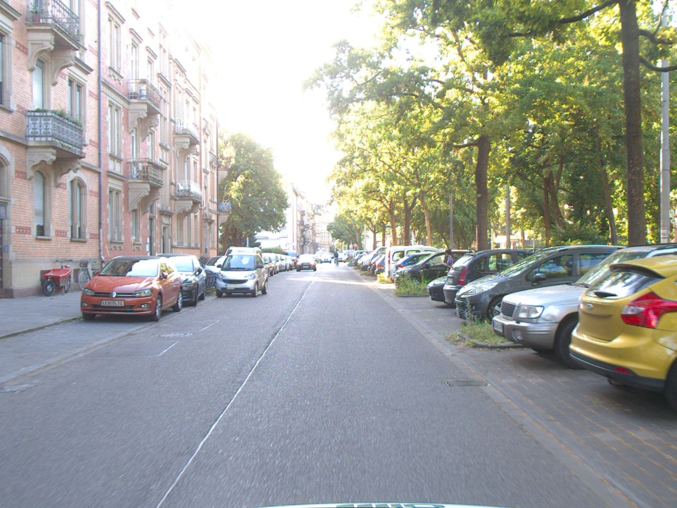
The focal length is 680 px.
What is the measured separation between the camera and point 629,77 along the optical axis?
1190 cm

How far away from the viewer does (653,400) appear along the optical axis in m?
6.83

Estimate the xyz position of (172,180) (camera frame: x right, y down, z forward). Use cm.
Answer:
(-1000, -419, 4143)

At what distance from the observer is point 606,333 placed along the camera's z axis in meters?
6.73

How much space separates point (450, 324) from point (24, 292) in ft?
46.1

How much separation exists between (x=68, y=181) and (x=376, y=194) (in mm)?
32625

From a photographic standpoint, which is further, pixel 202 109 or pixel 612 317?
pixel 202 109

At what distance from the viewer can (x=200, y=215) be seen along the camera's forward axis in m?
50.4

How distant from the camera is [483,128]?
2193cm

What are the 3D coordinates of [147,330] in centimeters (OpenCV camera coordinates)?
(-404, 155, 1456)

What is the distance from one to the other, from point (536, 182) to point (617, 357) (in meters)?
31.9

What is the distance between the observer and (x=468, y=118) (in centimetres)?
2310

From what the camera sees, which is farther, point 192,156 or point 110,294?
point 192,156

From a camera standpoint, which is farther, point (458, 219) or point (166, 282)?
point (458, 219)

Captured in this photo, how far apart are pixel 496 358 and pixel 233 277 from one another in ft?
53.2

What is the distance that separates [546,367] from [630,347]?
278cm

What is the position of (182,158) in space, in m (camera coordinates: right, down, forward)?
(-10.08, -5.85, 44.27)

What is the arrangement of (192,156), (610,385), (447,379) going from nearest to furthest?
1. (610,385)
2. (447,379)
3. (192,156)

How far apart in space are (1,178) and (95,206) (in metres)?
7.83

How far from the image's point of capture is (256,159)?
70727mm

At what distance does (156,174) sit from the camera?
1347 inches

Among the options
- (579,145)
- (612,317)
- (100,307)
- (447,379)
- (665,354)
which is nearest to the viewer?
(665,354)

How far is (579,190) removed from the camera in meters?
35.3
